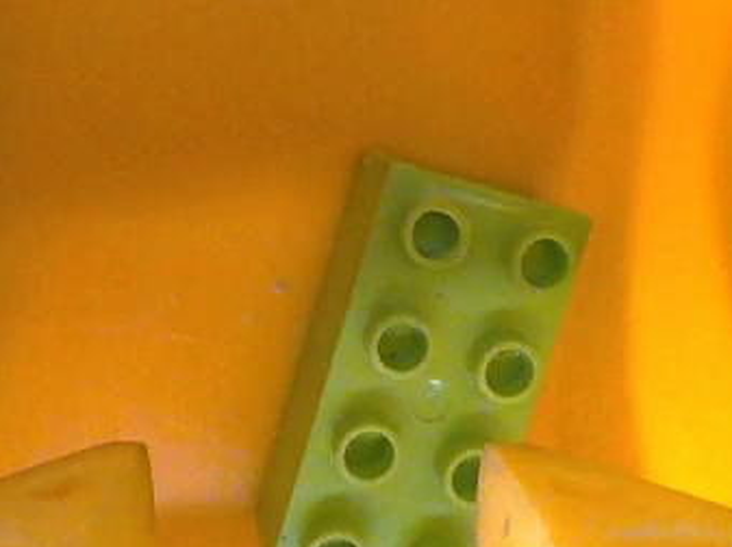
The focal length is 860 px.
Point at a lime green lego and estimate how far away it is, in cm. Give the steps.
Pixel: (431, 372)
Opposite edges: (300, 358), (528, 429)
Apparent size = √((528 − 300)² + (429 − 358)²) = 239 px
Actual size ≈ 3.5 cm
Distance from the camera = focal length × actual size ÷ apparent size = 860 × 3.5 ÷ 239 = 12.6 cm
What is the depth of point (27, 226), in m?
0.13
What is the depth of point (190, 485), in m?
0.14
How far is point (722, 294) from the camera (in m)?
0.10
